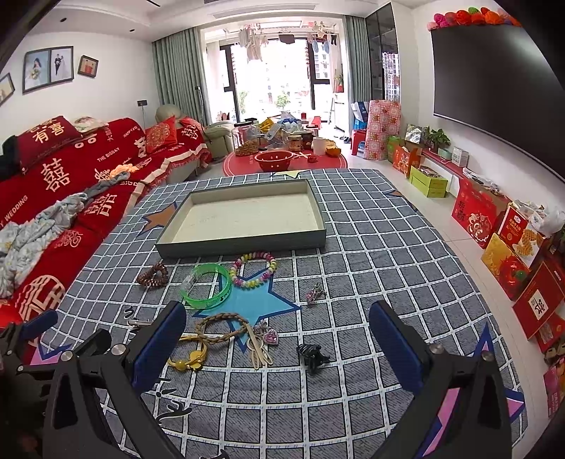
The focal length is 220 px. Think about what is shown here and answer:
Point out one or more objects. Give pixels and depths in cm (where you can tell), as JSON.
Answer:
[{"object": "small sparkly clip", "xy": [315, 292], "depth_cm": 27.1}, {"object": "tray", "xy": [244, 244], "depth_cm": 33.5}, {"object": "braided bracelet", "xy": [221, 328]}, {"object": "pink heart charm", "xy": [270, 334], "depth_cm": 22.6}]

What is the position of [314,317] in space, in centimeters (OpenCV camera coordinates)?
(4.5, 9.1, 24.6)

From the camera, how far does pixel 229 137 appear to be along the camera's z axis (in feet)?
8.011

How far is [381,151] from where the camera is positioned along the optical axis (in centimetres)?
230.5

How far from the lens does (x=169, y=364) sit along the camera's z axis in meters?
0.202

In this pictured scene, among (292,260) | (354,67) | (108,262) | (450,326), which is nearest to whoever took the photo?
(450,326)

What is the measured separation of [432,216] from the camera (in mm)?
1366

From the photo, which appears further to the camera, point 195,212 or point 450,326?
point 195,212

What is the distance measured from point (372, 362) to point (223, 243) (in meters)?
0.266

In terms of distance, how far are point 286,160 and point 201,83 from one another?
2954mm

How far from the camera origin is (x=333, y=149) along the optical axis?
1095 millimetres

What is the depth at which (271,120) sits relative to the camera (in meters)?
1.603

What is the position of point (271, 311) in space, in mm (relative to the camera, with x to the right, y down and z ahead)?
(-6, 86, 260)

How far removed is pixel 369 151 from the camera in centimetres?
233.4

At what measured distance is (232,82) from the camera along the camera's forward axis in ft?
12.186

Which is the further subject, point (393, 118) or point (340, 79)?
point (340, 79)

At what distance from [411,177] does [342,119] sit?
249.8cm

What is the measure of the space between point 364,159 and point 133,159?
8.505ft
